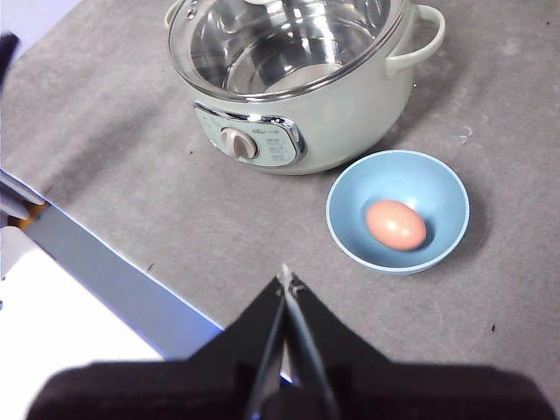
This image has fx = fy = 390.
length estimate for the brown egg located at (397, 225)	5.9 cm
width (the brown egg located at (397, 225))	4.2 cm
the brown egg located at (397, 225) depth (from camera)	35.7 cm
